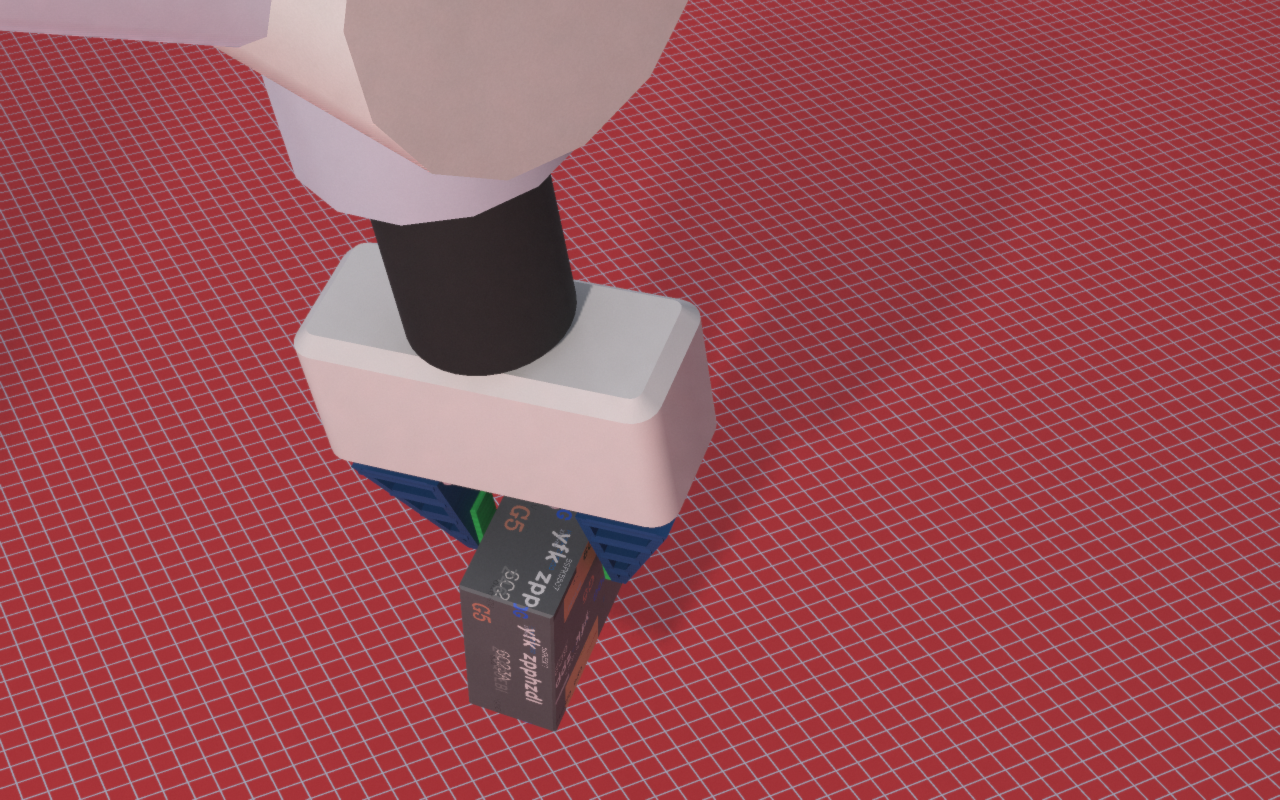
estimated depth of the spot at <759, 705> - 78.5 cm.
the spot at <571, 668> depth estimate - 67.6 cm.
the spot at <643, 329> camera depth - 58.4 cm.
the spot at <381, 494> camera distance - 88.5 cm.
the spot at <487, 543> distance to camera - 64.3 cm.
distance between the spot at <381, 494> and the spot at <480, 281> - 34.8 cm.
